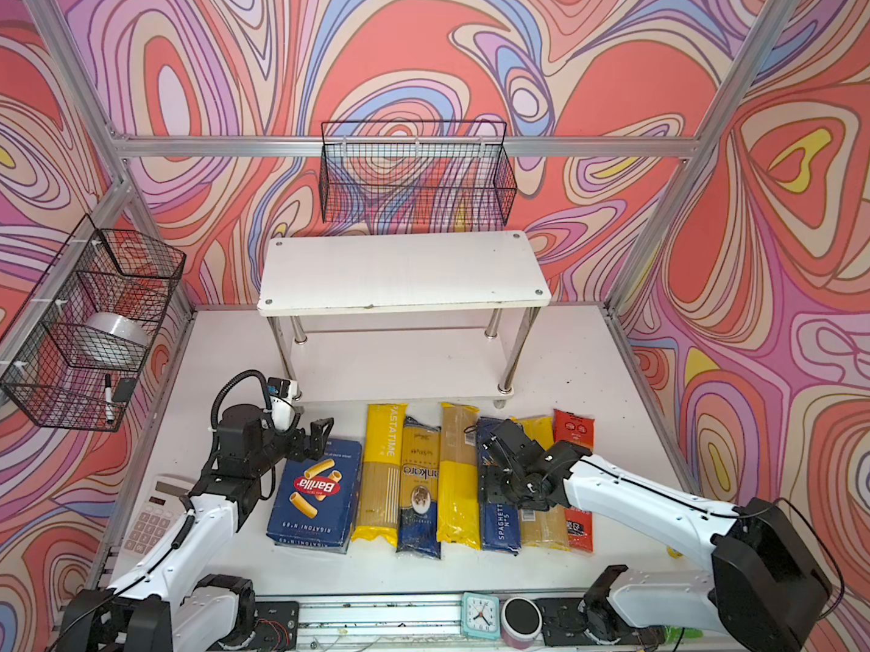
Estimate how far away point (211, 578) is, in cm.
67.6
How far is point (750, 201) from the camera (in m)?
0.81
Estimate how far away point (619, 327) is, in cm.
126.4
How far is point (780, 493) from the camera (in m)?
0.75
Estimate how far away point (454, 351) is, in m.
1.07
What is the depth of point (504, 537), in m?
0.82
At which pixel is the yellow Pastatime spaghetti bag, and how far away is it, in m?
(381, 480), 0.892 m
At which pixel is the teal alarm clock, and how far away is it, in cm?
(480, 612), 74.7 cm
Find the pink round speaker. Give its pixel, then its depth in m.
(521, 618), 0.710 m
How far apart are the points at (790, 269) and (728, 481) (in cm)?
41.3
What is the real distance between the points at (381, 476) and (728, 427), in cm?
68.6
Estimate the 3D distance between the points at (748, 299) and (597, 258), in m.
0.41
